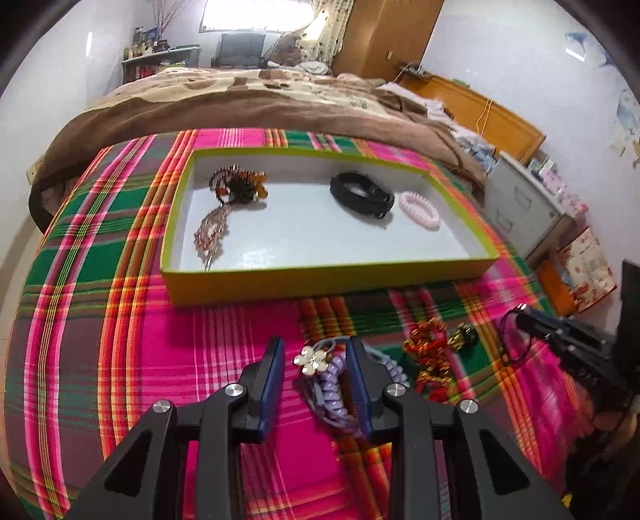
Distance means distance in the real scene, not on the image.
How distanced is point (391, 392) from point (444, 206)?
261 millimetres

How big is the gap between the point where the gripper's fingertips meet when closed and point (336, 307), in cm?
3.4

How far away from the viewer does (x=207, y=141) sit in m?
0.26

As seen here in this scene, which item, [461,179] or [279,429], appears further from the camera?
[461,179]

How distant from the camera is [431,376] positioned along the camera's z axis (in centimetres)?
13.6

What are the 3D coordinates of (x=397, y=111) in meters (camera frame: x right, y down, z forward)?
(0.424, -0.896, 1.036)

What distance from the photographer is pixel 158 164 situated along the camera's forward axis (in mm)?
215

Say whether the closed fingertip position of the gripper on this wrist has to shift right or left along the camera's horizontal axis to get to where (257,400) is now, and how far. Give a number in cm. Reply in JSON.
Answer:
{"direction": "left", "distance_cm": 2.0}

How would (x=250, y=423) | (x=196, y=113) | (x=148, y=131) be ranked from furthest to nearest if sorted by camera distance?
(x=196, y=113), (x=148, y=131), (x=250, y=423)

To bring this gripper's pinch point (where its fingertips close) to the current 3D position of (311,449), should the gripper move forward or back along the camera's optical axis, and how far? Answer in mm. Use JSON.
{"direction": "back", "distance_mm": 28}

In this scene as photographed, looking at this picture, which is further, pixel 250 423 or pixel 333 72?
pixel 333 72

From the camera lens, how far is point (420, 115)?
1088mm

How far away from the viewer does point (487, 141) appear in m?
1.08

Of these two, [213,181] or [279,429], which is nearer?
[279,429]

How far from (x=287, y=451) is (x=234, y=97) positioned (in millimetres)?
831

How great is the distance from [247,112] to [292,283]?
24.80 inches

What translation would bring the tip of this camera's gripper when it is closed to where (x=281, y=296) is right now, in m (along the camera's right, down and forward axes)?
(-0.021, -0.025, 0.016)

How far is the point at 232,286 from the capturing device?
12.5cm

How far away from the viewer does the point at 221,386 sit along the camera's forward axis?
0.11 m

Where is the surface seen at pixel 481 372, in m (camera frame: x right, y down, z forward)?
(0.128, 0.072, 0.151)

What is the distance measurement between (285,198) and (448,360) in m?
0.19

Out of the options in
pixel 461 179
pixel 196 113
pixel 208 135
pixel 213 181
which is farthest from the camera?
pixel 461 179

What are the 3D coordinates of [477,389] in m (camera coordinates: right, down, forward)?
(0.119, 0.081, 0.141)

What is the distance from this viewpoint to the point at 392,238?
214 mm

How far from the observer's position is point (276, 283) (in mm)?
132

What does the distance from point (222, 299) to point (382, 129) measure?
31.64 inches

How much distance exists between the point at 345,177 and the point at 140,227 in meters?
0.20
